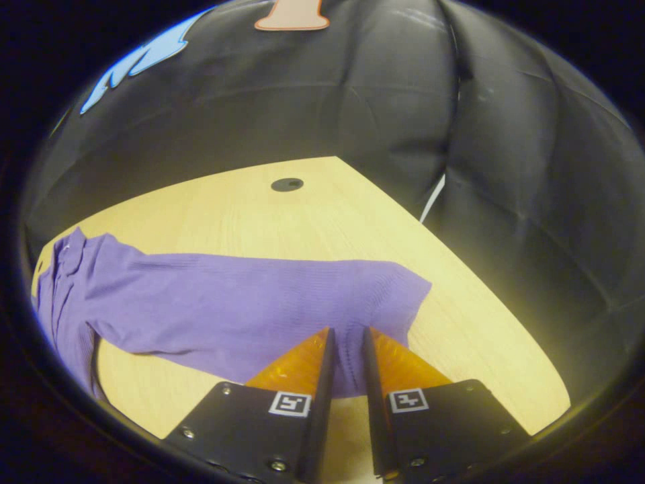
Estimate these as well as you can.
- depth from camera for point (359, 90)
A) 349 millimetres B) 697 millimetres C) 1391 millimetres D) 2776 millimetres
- A
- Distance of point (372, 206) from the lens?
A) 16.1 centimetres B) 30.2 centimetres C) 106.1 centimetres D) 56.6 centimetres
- B
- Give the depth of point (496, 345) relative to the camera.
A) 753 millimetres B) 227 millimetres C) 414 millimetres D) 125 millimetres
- D
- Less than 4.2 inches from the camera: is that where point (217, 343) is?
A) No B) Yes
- A
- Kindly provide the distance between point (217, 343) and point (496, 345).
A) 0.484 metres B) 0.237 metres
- B
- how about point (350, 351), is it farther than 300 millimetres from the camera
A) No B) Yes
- A
